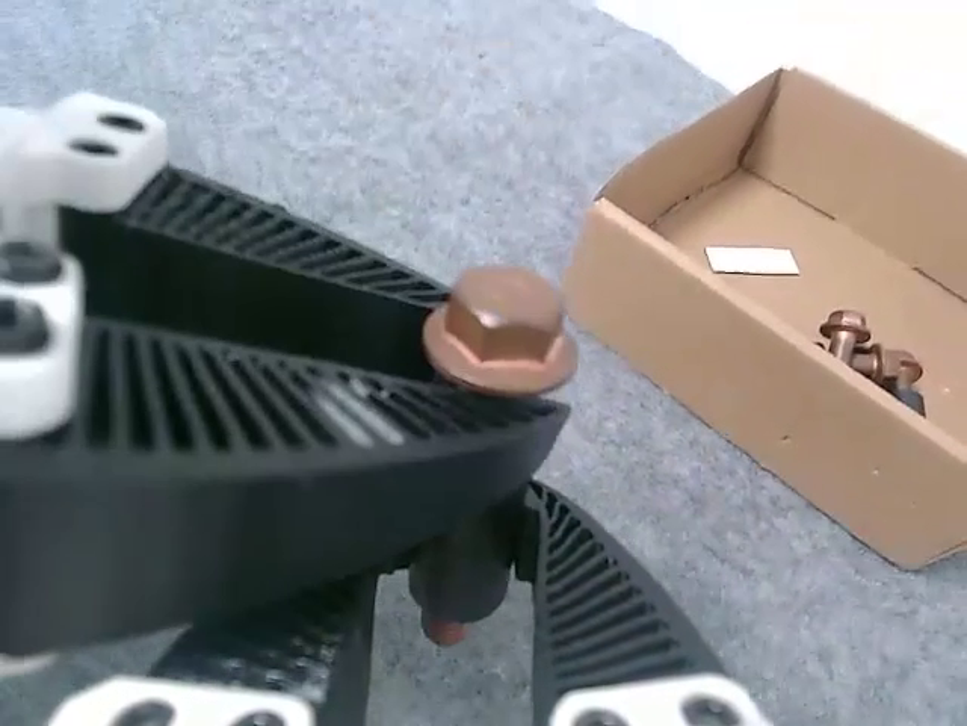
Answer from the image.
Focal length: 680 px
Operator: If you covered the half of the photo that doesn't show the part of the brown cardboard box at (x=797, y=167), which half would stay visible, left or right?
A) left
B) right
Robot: B
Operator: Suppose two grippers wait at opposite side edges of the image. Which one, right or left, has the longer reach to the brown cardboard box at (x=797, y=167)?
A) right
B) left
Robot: B
